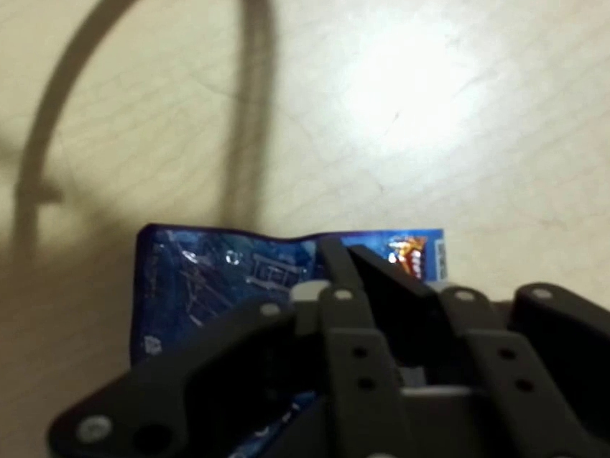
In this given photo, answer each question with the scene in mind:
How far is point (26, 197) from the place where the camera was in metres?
0.193

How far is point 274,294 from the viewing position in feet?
0.586

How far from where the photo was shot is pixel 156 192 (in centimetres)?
18.6

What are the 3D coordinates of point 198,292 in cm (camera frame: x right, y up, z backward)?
(-3.7, -2.2, -18.1)

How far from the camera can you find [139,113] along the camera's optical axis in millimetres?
186

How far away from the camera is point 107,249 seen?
189 mm

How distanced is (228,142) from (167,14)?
0.170 ft

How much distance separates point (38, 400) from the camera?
0.194m

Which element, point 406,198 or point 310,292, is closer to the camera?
point 310,292

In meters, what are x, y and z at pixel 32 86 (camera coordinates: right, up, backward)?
(-0.104, 0.054, -0.192)

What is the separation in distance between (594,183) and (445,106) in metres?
0.050

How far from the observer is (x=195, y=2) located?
0.600 ft

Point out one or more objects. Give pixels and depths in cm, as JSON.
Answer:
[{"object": "shiny blue packet", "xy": [218, 275], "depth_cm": 18.0}]

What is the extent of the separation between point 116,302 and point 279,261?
6.4 cm

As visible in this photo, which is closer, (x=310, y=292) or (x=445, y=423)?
(x=445, y=423)

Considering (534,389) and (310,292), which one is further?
(310,292)

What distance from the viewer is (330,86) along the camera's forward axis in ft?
0.581
